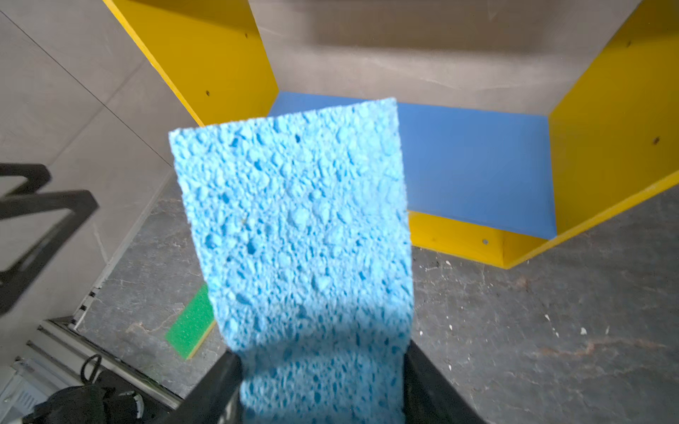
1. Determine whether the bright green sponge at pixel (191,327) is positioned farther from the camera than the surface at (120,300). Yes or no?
No.
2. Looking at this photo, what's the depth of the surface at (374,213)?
~7.8 centimetres.
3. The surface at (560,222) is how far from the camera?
~30.3 centimetres.
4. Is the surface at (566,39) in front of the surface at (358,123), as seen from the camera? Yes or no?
No.
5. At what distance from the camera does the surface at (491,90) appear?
~53.2 centimetres.
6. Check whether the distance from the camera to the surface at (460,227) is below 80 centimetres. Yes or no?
Yes.
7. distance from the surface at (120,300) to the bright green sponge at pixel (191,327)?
~21.0 centimetres.
